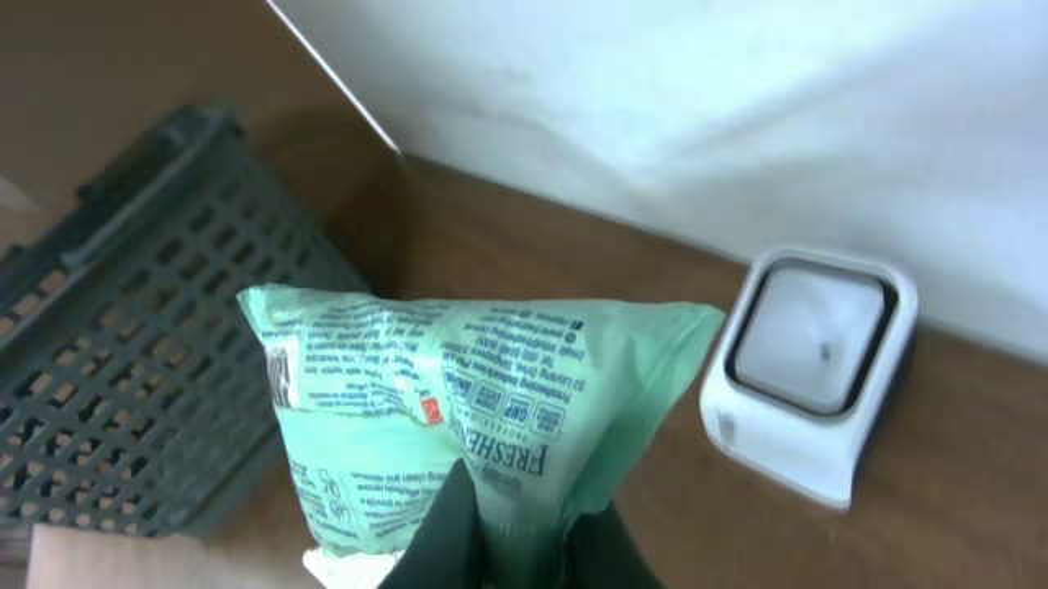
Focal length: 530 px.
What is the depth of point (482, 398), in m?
0.083
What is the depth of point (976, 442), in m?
0.290
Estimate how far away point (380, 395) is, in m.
0.104
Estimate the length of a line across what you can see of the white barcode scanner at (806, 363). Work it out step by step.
Physical span ≈ 14.0 cm
Endpoints: (765, 473), (848, 254)
Span in the image = sqrt((848 - 765)^2 + (473 - 254)^2) = 234 px
